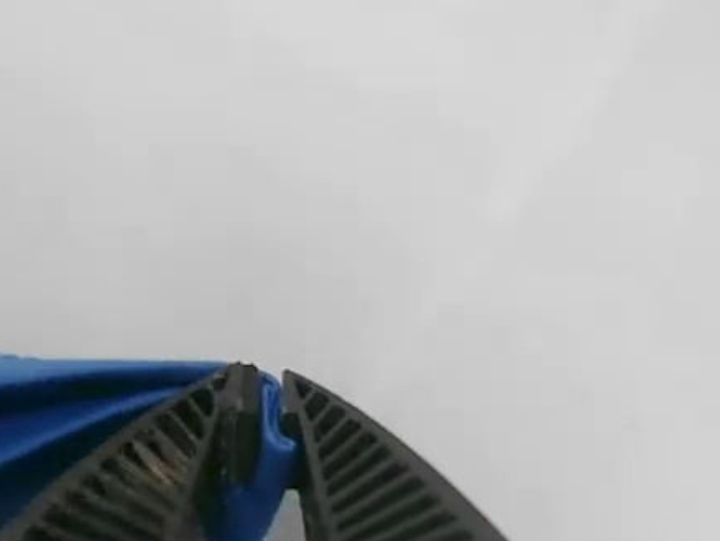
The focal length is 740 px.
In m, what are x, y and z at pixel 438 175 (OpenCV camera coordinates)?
(0.072, -0.089, 0.689)

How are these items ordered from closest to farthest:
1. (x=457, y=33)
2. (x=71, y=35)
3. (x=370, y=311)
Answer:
1. (x=71, y=35)
2. (x=457, y=33)
3. (x=370, y=311)

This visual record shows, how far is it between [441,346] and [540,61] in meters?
0.28

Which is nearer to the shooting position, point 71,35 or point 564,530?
point 71,35

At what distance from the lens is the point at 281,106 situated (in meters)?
0.59

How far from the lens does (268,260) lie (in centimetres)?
67.2

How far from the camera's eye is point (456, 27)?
0.61 metres

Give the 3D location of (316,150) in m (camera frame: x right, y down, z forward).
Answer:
(-0.037, -0.103, 0.628)

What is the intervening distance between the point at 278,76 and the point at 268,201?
0.11 m

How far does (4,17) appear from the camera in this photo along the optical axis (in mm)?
479

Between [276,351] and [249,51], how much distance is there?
0.30 metres

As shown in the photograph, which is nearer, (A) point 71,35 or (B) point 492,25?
(A) point 71,35

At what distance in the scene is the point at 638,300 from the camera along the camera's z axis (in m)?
0.61

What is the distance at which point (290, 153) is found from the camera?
619mm

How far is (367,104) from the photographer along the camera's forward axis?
0.62m

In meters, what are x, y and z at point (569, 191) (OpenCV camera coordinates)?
(0.180, -0.068, 0.647)

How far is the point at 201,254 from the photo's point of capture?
0.64 m

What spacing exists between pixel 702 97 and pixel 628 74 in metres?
0.06

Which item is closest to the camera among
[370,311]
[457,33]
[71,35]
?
[71,35]

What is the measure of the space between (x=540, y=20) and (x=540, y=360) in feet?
0.95

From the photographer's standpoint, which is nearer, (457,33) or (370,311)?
(457,33)

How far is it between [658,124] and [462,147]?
0.16 m

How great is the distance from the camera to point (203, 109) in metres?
0.57
